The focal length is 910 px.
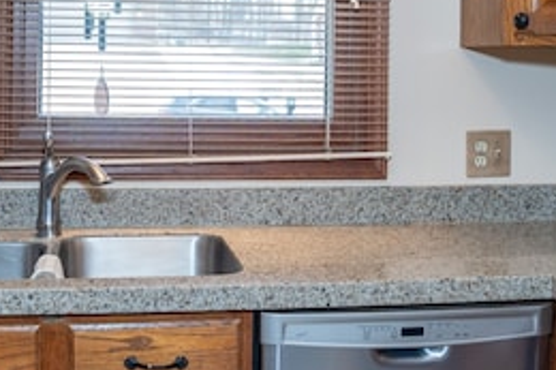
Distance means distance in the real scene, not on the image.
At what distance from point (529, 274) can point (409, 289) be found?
0.77ft

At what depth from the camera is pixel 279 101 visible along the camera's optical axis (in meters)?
2.23

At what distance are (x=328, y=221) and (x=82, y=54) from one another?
28.0 inches

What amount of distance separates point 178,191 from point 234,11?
0.45 meters

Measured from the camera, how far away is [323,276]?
171 cm

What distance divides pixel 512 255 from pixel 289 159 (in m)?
0.59

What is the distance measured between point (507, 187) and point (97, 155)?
1.02m

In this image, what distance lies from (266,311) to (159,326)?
193mm

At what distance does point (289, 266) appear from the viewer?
71.2 inches

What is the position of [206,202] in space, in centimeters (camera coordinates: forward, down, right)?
(218, 4, -17)

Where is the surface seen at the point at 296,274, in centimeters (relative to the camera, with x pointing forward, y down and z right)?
(173, 16, 3)

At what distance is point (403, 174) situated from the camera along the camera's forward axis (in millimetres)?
2284

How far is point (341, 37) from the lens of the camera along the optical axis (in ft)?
7.33

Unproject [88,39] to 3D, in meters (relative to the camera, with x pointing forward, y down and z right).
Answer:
(2.13, -0.34, -0.45)

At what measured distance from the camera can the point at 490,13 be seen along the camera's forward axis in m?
2.08

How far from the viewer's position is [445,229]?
86.9 inches

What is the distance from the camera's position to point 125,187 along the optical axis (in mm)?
2156

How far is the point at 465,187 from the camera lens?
2.30 metres
